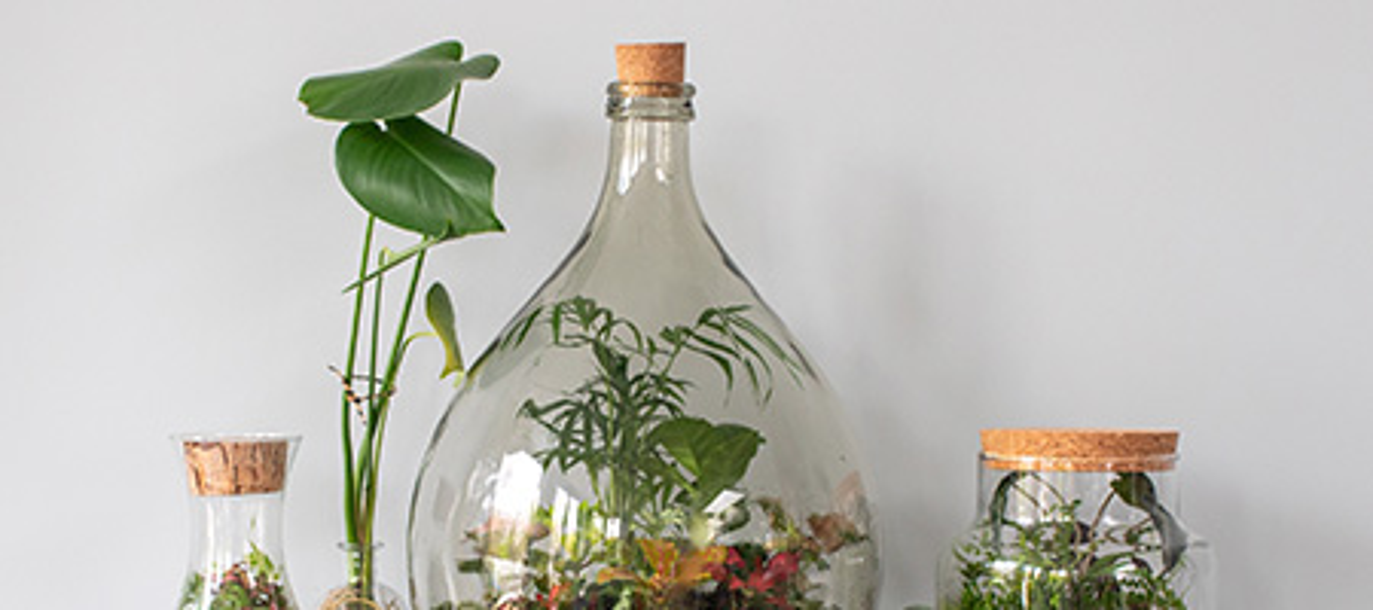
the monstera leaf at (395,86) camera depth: 1.81 m.
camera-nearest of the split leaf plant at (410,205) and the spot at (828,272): The split leaf plant at (410,205).
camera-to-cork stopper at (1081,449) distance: 1.75 m.
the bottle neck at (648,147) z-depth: 1.88 m.
